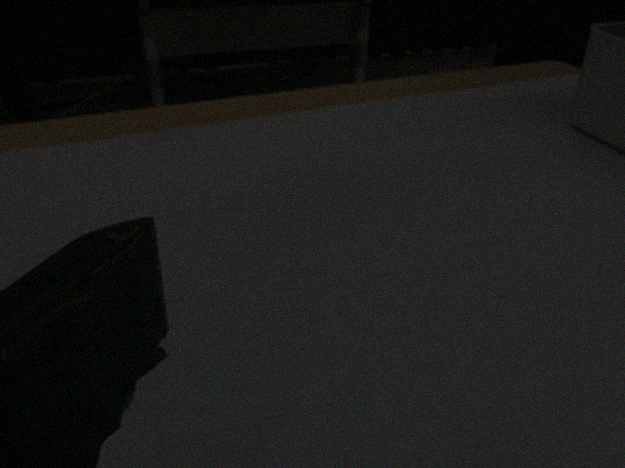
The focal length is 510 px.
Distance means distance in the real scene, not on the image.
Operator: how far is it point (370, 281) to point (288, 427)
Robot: 10.3 centimetres
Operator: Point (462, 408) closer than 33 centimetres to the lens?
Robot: yes
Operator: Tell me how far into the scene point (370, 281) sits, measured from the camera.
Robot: 29.7 centimetres
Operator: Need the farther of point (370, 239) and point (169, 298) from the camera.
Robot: point (370, 239)
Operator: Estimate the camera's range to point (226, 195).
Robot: 36.5 centimetres
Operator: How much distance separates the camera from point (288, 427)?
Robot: 22.2 centimetres
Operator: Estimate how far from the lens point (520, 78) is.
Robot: 62.5 centimetres
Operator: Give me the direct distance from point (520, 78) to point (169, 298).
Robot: 53.9 centimetres
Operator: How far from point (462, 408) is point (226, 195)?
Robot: 21.6 centimetres
